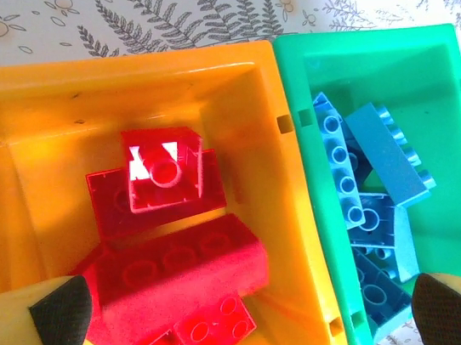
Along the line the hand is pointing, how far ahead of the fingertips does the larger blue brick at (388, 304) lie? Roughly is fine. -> 0.06 meters.
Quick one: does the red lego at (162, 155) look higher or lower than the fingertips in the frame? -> Higher.
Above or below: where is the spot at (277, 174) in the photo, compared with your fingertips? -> Above.
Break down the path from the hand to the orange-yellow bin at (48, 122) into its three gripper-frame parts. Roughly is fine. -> Left by 0.09 meters; up by 0.03 meters; forward by 0.07 meters.
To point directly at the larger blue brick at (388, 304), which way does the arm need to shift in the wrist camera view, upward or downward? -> Down.
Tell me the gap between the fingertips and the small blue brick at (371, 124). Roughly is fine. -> 0.14 meters.
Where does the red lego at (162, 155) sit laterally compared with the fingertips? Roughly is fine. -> Left by 0.04 meters.
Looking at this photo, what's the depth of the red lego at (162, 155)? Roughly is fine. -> 0.14 meters.
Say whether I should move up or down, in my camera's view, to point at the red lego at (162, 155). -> Up.
